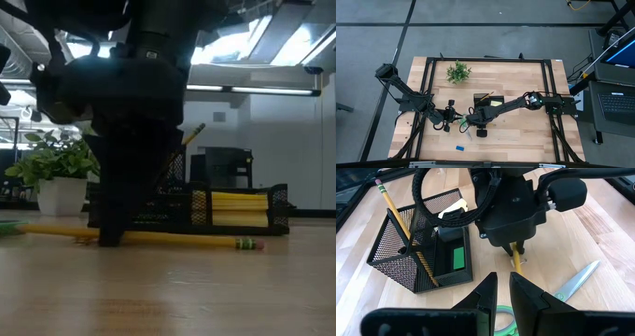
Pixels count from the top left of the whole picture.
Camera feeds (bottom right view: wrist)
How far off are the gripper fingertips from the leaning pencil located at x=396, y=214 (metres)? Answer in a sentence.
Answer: The gap from the gripper tips to the leaning pencil located at x=396, y=214 is around 0.202 metres.
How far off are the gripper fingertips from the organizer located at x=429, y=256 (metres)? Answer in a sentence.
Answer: The gap from the gripper tips to the organizer located at x=429, y=256 is around 0.155 metres.
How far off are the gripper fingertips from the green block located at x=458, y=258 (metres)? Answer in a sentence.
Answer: The gap from the gripper tips to the green block located at x=458, y=258 is around 0.167 metres.
